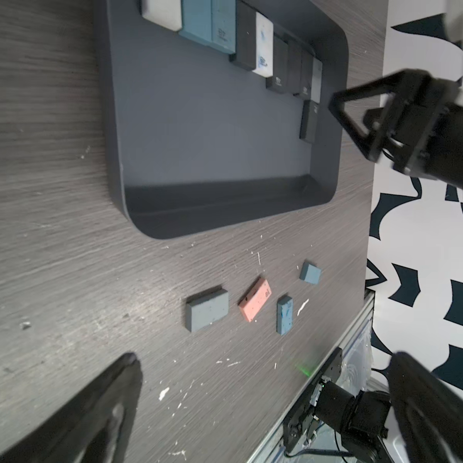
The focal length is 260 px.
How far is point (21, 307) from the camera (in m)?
0.150
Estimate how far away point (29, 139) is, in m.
0.140
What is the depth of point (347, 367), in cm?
62.8
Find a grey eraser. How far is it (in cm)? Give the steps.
Location: (208, 309)
Endpoints: (185, 319), (228, 302)
Apparent size = sqrt((228 - 185)**2 + (319 - 302)**2) = 46 px
True size ~ 4.6 cm
Distance = focal length * true size / apparent size = 260 * 4.6 / 46 = 26.0 cm
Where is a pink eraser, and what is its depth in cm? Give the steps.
Location: (259, 293)
Endpoints: (243, 315), (267, 283)
Apparent size = sqrt((267 - 243)**2 + (315 - 283)**2) = 40 px
True size ~ 4.6 cm
Distance = focal length * true size / apparent size = 260 * 4.6 / 40 = 29.9 cm
